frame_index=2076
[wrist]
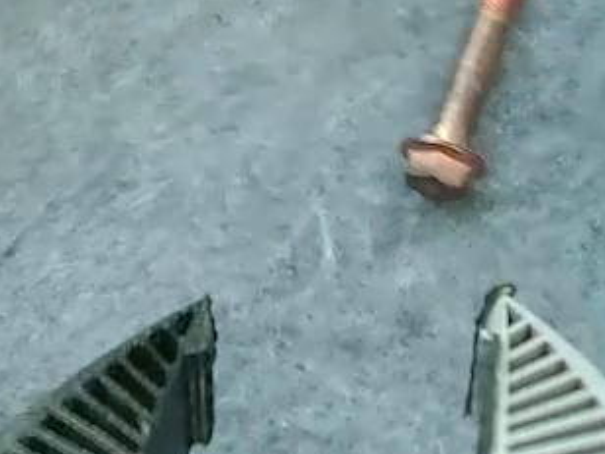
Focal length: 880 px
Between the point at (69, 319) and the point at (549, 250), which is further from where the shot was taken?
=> the point at (69, 319)
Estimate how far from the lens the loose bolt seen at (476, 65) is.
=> ~22 cm
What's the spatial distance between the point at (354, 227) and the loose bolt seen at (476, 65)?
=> ~5 cm
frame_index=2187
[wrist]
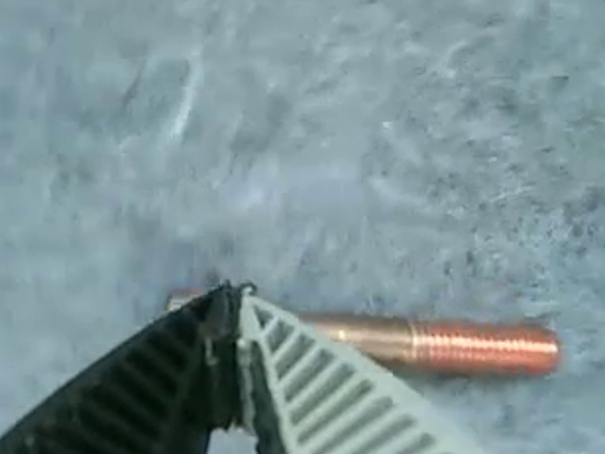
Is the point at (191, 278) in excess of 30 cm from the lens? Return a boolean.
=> false
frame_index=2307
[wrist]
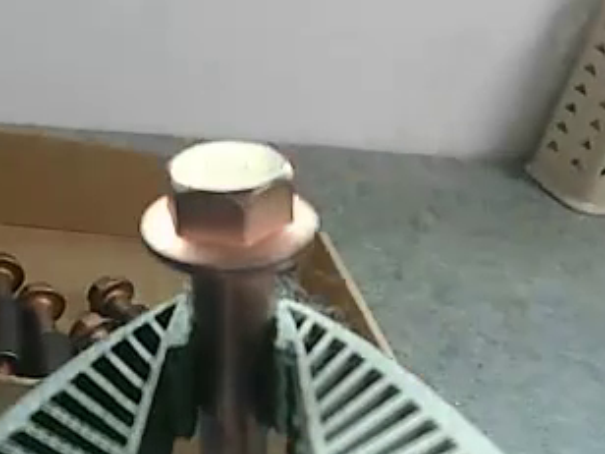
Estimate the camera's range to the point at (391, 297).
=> ~48 cm
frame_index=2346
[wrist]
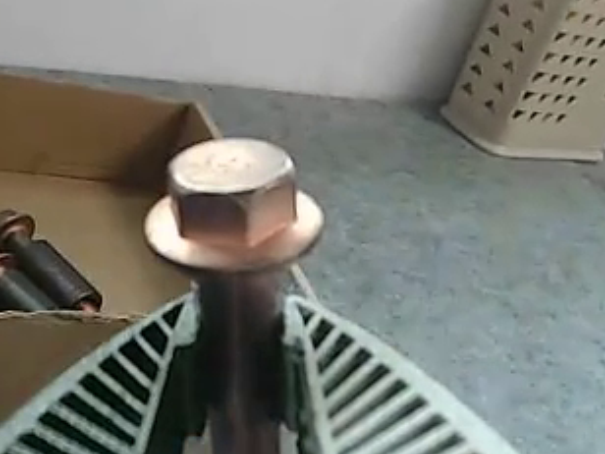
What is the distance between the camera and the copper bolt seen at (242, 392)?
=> ~12 cm
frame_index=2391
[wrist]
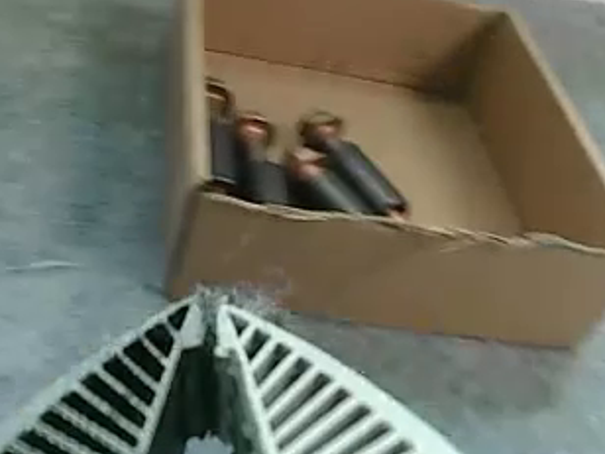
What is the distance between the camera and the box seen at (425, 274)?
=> ~29 cm
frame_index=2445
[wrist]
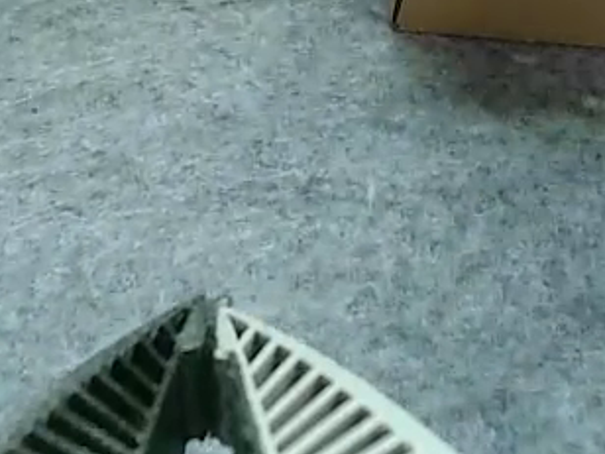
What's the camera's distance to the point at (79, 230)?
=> ~21 cm
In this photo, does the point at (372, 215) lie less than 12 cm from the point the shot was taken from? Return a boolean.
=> false
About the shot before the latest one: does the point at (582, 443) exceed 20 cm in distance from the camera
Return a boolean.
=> true
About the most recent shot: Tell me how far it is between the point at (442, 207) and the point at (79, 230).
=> ~9 cm
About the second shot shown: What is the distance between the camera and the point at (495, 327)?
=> ~18 cm
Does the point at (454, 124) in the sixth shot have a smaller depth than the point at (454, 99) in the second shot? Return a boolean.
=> false
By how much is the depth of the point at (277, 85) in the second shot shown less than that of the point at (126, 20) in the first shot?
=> 9 cm
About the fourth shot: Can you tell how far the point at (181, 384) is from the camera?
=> ~12 cm
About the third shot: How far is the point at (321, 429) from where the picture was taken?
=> ~10 cm
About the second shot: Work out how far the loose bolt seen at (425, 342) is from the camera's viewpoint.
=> ~18 cm
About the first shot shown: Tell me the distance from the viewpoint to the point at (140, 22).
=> ~26 cm
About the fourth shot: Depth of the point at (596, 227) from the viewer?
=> ~65 cm
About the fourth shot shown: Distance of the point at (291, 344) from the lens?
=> ~12 cm
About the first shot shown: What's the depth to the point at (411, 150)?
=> ~21 cm
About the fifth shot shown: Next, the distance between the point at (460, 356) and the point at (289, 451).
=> ~22 cm
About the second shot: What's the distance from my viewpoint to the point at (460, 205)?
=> ~18 cm
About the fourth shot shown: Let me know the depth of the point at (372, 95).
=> ~70 cm
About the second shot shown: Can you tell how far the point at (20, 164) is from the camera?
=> ~17 cm
